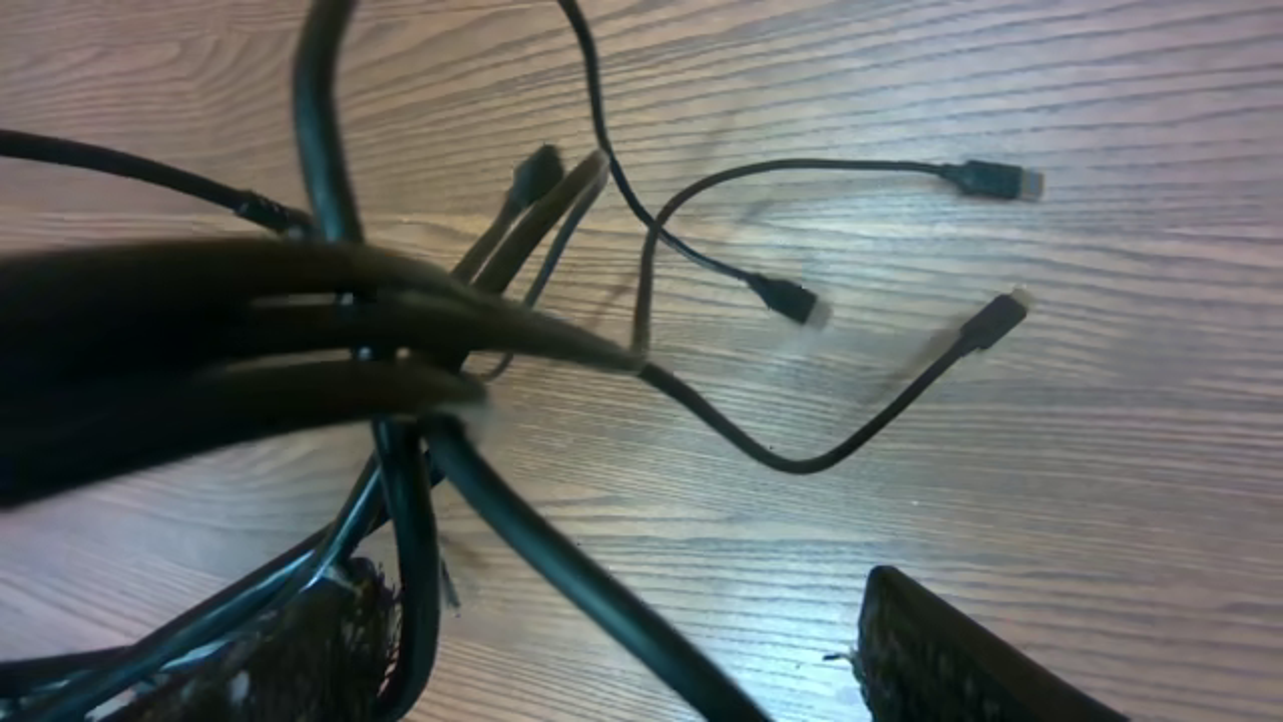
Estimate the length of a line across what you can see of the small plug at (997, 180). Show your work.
True span ≈ 4.4 cm
Edge pixels: (943, 173), (1042, 186)
Apparent span = sqrt((1042 - 943)^2 + (186 - 173)^2) = 100 px
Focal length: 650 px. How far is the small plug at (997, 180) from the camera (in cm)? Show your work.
Distance from the camera = focal length * true span / apparent span = 650 * 4.4 / 100 = 28.6 cm
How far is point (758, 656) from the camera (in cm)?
37.2
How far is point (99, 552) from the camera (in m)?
0.568
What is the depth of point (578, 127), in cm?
37.2
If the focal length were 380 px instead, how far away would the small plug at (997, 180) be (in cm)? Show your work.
Distance from the camera = focal length * true span / apparent span = 380 * 4.4 / 100 = 16.7 cm
